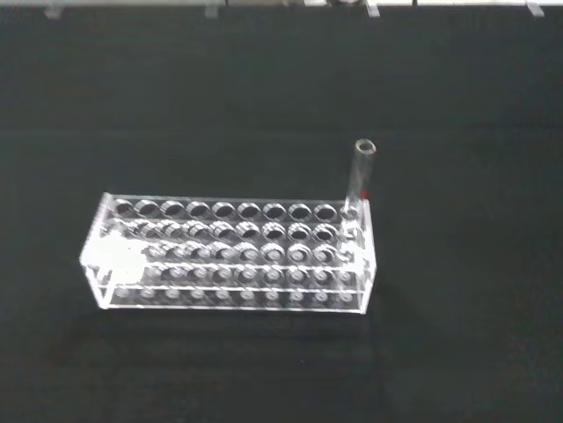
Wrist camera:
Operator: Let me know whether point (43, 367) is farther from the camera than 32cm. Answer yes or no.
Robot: yes
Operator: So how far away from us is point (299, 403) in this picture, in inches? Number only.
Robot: 17.7
